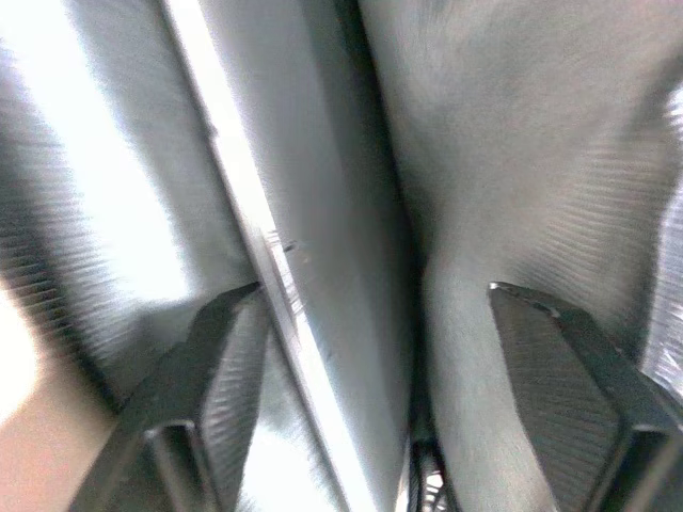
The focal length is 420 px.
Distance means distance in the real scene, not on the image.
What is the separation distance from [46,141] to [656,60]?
99mm

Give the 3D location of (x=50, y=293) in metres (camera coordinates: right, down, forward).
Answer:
(-0.049, 0.006, 0.070)

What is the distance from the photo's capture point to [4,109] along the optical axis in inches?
2.49

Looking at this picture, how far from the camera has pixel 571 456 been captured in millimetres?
71

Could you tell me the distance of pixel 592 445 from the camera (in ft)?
0.215

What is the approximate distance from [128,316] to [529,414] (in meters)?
0.082

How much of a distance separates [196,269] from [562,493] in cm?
8.2

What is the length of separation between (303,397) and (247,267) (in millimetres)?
41

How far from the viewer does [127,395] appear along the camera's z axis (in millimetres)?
78

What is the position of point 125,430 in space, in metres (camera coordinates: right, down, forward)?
(-0.032, 0.026, 0.061)

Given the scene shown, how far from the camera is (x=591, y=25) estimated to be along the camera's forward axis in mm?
74

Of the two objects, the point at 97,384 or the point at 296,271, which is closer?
the point at 97,384

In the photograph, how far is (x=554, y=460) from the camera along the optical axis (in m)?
0.076

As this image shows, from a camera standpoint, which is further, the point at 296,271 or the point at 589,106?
the point at 296,271

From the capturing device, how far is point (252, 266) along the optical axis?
99 millimetres

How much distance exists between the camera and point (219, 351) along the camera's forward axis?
2.86 inches

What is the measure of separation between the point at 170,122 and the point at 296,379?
7.0cm

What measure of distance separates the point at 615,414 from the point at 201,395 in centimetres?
6.2

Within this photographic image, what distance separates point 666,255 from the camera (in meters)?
0.071

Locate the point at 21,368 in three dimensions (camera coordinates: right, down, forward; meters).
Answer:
(-0.052, 0.018, 0.067)
